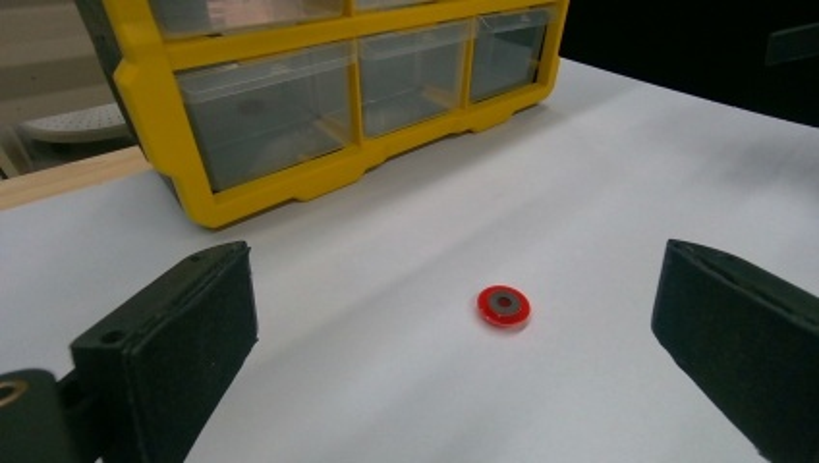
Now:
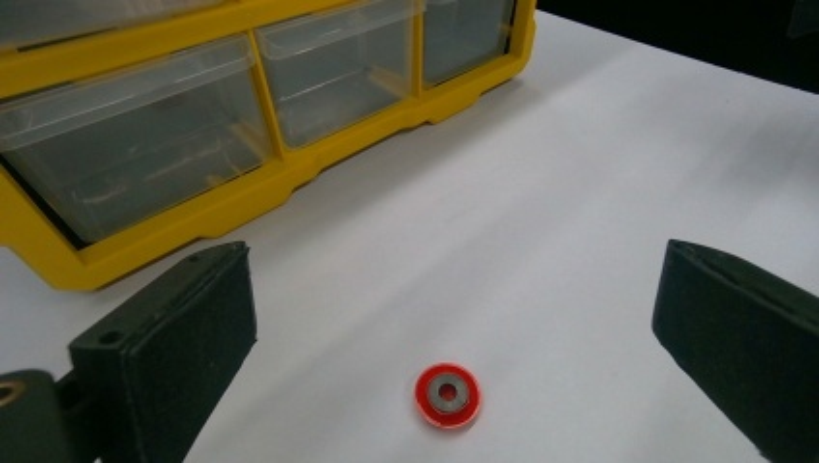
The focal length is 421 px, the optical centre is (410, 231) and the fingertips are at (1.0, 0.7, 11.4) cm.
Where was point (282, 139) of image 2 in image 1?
[362, 128]
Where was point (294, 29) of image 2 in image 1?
[384, 40]
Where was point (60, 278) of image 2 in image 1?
[198, 212]
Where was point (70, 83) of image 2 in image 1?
[236, 62]
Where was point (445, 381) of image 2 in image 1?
[502, 295]
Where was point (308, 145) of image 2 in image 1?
[379, 136]
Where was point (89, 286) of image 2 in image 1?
[214, 224]
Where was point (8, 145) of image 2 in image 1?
[196, 99]
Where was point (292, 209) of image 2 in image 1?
[363, 186]
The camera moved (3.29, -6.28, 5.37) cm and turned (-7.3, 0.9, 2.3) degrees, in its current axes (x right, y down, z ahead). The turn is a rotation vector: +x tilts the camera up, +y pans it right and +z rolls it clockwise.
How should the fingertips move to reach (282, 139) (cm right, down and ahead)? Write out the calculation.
In image 1: (362, 128)
Lens distortion: small
Without the rotation = (362, 128) rotated by (7.3, -0.9, -2.3) degrees = (348, 71)
Disparity in y = 71 - 139 = -68 px
Pixels from centre = 71 - 231 = -160 px
Depth = (focal length * move down - pixels from centre * move ahead) / disparity = (421 * (-6.28) - (-160) * 5.37) / (-68) = (-2643.88 - (-859.2)) / (-68) = -1784.68 / (-68) = 26.2 cm
Right of the camera = (x - centre x) * depth / focal length = (282 - 410) * 26.2 / 421 = -8.0 cm
Down from the camera = (y - centre y) * depth / focal length = (139 - 231) * 26.2 / 421 = -5.7 cm
Offset = (right, down, depth) - fingertips = (-8.0, -5.7, 26.2) - (1.0, 0.7, 11.4) = (-9.0, -6.4, 14.8) cm
If I closed now, would that point be between the fingertips? no
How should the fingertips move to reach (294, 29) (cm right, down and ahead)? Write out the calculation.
In image 1: (384, 40)
Lens distortion: small
Without the rotation = (384, 40) rotated by (7.3, -0.9, -2.3) degrees = (366, -28)
Disparity in x = 366 - 294 = 72 px
Pixels from centre = 366 - 410 = -44 px
Depth = (focal length * move right - pixels from centre * move ahead) / disparity = (421 * 3.29 - (-44) * 5.37) / 72 = (1385.09 - (-236.28)) / 72 = 1621.37 / 72 = 22.5 cm
Right of the camera ≈ -6.3 cm
Down from the camera ≈ -11.0 cm
Offset = (right, down, depth) - fingertips = (-6.3, -11.0, 22.5) - (1.0, 0.7, 11.4) = (-7.3, -11.7, 11.1) cm
If I closed now, would that point be between the fingertips? no
